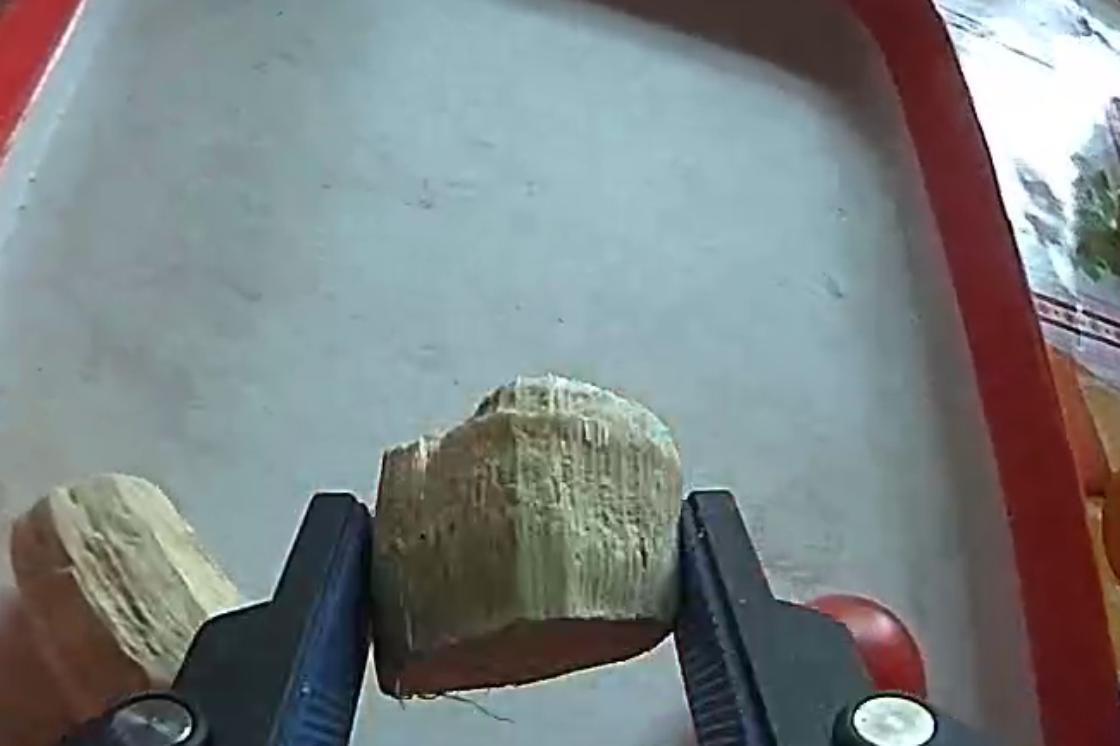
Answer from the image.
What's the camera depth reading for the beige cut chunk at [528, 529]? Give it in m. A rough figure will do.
Approx. 0.10 meters

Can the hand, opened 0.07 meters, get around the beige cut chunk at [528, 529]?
Yep

